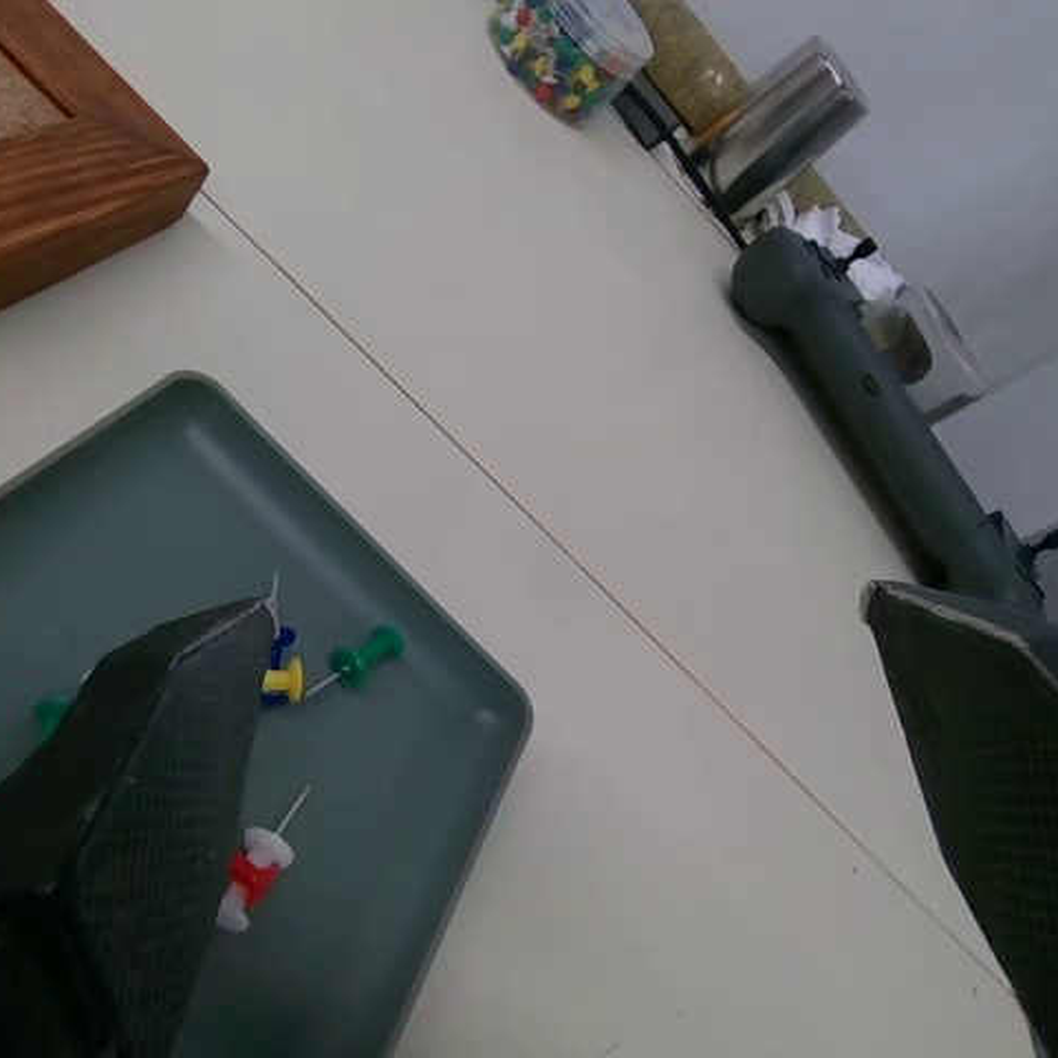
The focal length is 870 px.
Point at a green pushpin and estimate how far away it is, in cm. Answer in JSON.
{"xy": [351, 662], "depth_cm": 17.4}
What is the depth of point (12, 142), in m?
0.148
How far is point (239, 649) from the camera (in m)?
0.088
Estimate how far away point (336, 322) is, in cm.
22.7
